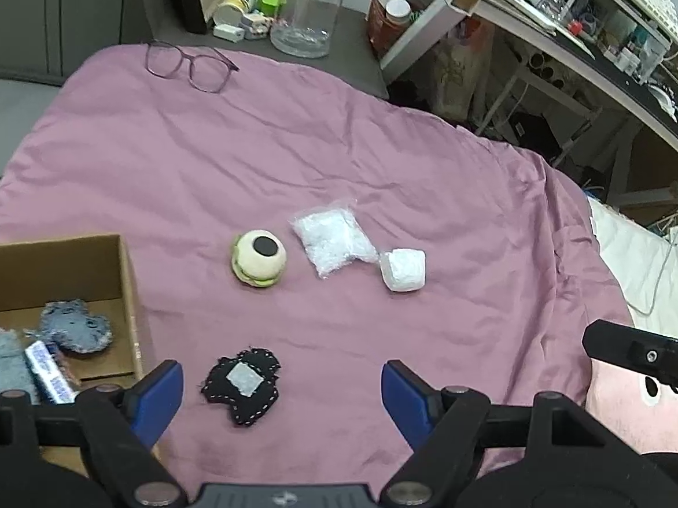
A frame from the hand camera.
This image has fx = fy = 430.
Would it be correct to say the white pouch sits farther from the lens than the small packet at pixel x=47, y=370?
=> yes
Which of the small packet at pixel x=47, y=370 or the white pouch could a straight wire from the camera reach using the shorter length?
=> the small packet
If the robot visits the white pouch first and then the small packet at pixel x=47, y=370, which way does it travel between them, right or left?
=> left
Which way, left or right in the camera's view, would the small packet at pixel x=47, y=370 move if kicked on the side turned away from the white pouch?
=> right
